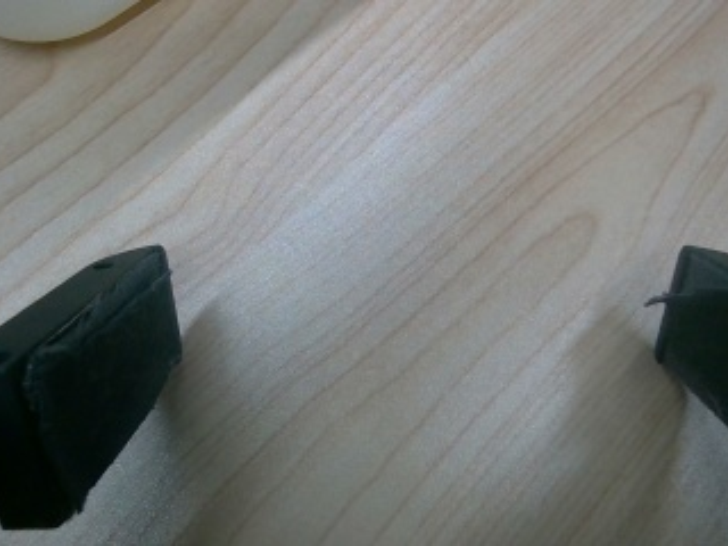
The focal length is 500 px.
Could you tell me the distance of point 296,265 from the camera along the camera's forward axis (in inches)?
4.08

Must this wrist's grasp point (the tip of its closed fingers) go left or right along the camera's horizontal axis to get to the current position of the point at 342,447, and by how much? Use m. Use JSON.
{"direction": "left", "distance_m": 0.017}

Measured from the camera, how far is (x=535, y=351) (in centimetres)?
9.5

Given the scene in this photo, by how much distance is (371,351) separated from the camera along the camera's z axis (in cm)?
9.6

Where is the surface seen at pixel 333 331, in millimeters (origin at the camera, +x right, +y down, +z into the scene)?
(-6, 11, 98)

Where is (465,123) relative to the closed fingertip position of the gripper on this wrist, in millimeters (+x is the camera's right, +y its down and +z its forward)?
(10, -37, 5)

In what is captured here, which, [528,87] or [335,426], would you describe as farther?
[528,87]

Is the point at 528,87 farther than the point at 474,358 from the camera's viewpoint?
Yes

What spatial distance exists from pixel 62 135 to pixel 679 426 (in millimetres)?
146

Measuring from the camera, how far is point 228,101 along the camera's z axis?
4.75 inches

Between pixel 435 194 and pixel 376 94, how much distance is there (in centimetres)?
3.1

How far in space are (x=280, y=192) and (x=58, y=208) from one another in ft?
0.161

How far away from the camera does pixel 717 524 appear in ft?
0.271

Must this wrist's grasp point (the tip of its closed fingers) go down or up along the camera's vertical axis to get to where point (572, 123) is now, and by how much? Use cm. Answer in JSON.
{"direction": "up", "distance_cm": 3.7}

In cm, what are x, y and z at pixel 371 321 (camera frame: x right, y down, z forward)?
(0.2, 1.0, 9.9)

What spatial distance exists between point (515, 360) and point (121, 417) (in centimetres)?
6.8

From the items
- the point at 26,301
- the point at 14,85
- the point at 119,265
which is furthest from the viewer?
the point at 14,85

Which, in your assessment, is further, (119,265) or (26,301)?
(26,301)

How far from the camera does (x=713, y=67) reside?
0.121 metres

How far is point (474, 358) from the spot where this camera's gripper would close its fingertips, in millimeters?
23

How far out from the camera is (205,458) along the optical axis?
9.0 centimetres

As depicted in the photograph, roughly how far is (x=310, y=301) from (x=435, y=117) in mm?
54

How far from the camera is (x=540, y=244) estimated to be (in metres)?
0.104

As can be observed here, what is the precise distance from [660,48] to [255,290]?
118 mm

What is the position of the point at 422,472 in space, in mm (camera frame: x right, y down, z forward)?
(10, 36, 88)

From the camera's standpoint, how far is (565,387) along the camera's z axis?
0.092 metres

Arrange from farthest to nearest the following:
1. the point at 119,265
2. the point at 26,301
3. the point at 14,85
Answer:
the point at 14,85, the point at 26,301, the point at 119,265
